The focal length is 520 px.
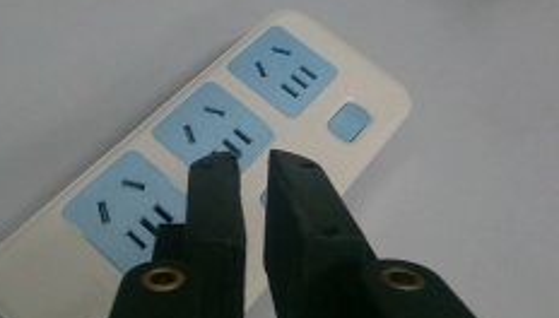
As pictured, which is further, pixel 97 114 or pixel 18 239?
pixel 97 114

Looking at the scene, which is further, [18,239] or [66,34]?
[66,34]

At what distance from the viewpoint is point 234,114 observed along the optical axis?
19.4 cm

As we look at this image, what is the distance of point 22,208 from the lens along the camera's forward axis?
188 millimetres

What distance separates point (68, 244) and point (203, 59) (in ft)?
0.378

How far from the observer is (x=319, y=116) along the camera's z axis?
20.4 cm

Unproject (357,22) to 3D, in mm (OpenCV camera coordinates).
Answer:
(39, -69, 274)

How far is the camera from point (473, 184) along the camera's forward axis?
246 mm

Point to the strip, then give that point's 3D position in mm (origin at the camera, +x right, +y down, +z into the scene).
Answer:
(283, 71), at (1, -35, 210)

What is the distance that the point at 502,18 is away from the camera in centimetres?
30.2

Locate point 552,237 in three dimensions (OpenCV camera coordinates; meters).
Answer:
(0.117, 0.034, 0.244)

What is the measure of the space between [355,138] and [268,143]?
3.4cm

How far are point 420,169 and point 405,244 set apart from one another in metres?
0.037

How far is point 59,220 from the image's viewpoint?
15.9cm

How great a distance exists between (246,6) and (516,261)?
16.7cm

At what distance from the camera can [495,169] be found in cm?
25.3

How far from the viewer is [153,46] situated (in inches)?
9.28
